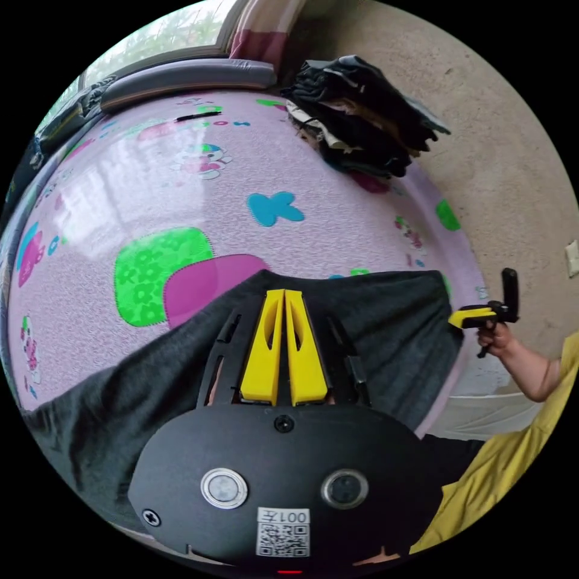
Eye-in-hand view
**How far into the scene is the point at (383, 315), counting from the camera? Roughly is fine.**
About 23 cm

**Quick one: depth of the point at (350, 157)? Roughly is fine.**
About 33 cm

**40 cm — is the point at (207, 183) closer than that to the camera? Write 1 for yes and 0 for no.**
1

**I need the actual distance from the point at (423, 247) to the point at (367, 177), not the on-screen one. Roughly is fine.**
About 26 cm

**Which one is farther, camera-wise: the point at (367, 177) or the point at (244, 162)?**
The point at (367, 177)

